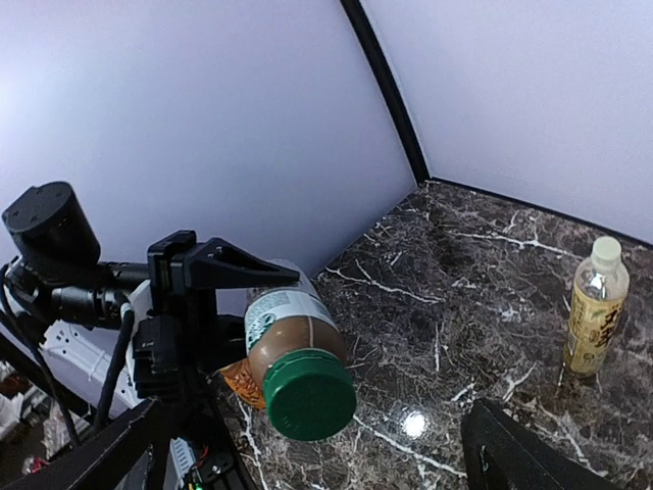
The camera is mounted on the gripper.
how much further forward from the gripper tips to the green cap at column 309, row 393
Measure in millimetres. About 34 mm.
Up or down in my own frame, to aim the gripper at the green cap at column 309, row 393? Down.
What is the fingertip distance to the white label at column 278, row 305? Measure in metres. About 0.105 m.
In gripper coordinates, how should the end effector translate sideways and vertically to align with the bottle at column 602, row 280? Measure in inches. Right 10.7 in; down 2.1 in.
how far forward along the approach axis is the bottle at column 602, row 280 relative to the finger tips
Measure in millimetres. About 156 mm.
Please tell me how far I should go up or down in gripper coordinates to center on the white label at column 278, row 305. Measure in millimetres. Down 27 mm.
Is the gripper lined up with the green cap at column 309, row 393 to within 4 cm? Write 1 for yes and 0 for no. 1
